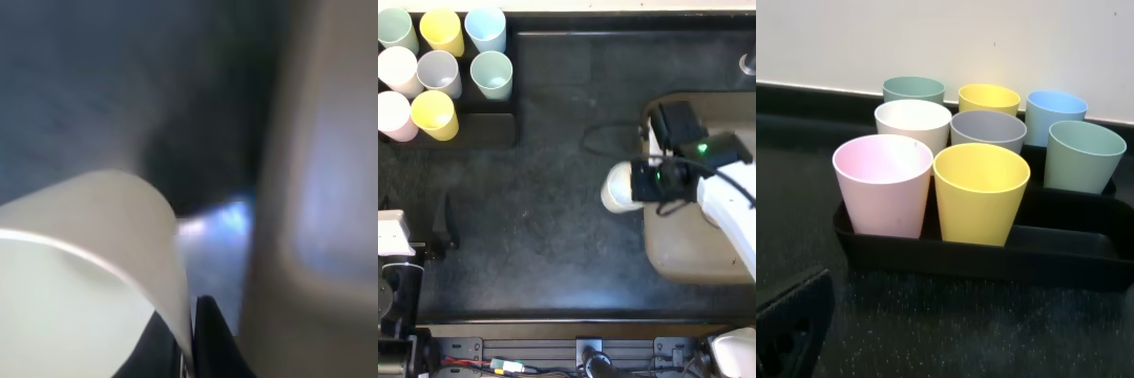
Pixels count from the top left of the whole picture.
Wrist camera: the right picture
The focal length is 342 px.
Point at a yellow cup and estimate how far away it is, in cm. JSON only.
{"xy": [980, 193], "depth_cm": 23.7}
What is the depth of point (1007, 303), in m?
0.27
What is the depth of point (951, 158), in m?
0.28
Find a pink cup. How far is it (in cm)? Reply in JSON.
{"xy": [884, 184], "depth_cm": 23.4}
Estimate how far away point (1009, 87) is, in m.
0.47
